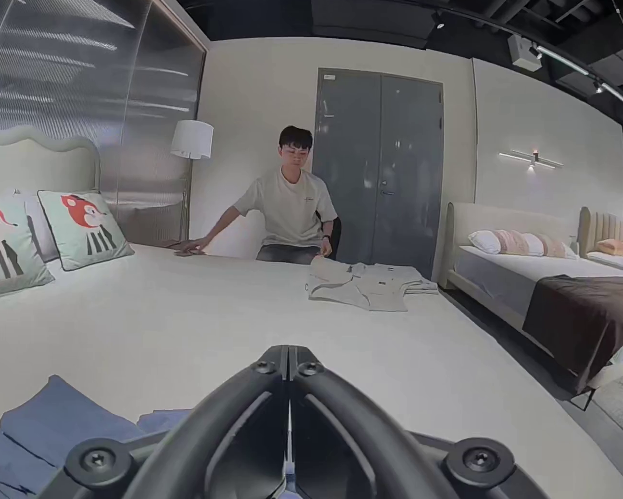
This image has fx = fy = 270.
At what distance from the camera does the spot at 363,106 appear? 103.4 inches.
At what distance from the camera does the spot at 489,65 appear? 95.0 inches.
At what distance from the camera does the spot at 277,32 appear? 98.0 inches.
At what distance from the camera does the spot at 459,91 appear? 99.8 inches.
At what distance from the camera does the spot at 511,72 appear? 94.6 inches.
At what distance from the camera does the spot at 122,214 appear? 69.8 inches.
